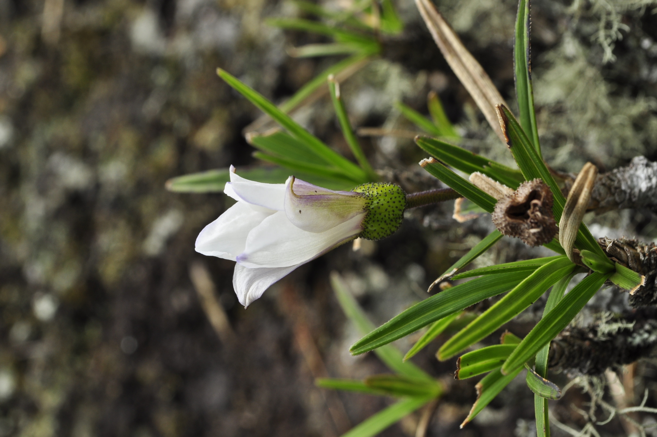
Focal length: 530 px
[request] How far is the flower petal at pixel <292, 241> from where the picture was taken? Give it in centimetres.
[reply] 11.4cm
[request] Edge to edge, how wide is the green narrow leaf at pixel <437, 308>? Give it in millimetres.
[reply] 5mm
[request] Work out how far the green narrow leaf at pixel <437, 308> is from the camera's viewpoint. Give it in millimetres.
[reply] 113mm
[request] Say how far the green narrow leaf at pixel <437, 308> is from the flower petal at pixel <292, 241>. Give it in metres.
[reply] 0.034m
